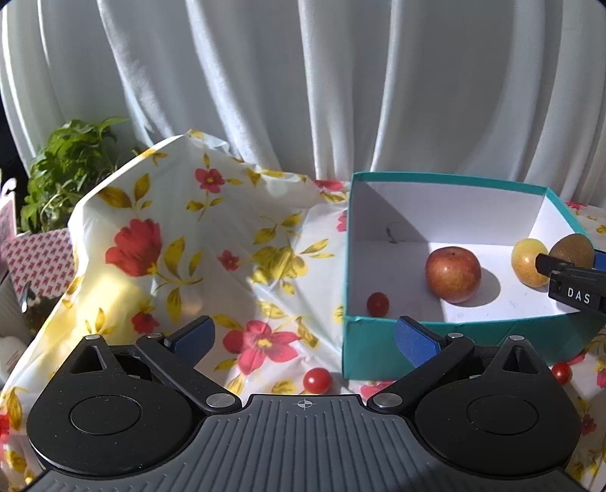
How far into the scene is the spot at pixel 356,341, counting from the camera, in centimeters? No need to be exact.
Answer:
20 centimeters
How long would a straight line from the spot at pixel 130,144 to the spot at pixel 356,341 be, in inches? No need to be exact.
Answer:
25 inches
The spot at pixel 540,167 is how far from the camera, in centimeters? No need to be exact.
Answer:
41 centimeters
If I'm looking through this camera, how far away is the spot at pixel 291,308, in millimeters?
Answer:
311 millimeters
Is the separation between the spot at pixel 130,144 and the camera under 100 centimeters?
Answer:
Yes
